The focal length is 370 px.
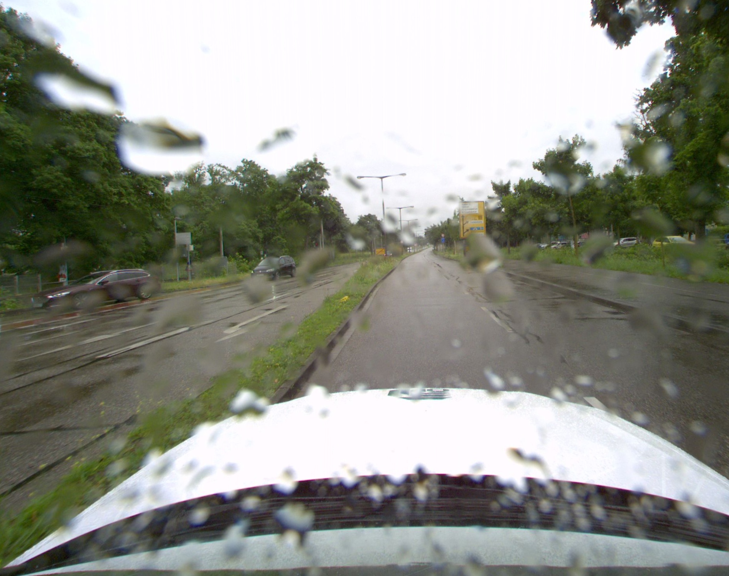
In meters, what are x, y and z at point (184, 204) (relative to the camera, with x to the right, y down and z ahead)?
(-27.18, -12.88, 60.46)

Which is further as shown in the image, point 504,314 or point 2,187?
point 2,187

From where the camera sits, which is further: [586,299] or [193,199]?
[193,199]

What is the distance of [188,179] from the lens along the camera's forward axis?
66.9 meters

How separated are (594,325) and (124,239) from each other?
4570 centimetres

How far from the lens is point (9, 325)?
1841cm

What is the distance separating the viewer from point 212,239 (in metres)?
60.8

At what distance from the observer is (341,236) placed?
67499mm

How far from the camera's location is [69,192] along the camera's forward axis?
2968 cm

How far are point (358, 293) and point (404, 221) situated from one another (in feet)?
86.9

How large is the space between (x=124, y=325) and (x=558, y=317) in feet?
33.6

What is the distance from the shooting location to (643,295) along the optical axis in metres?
8.46

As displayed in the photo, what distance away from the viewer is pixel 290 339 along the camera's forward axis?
20.1ft

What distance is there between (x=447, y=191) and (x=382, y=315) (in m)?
36.5

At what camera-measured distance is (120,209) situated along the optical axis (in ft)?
135

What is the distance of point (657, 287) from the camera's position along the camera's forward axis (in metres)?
9.52

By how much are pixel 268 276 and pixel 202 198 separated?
4027cm

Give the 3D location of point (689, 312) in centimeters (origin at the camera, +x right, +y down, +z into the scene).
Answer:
(617, 48, 644)

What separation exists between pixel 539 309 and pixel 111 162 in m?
42.1

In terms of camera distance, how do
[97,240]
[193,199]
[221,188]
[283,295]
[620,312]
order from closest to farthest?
1. [620,312]
2. [283,295]
3. [97,240]
4. [193,199]
5. [221,188]

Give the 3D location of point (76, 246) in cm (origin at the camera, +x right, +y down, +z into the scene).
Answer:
(-2250, -350, 3278)

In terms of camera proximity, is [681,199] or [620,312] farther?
[681,199]

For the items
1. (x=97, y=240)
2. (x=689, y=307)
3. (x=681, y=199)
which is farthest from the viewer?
(x=97, y=240)
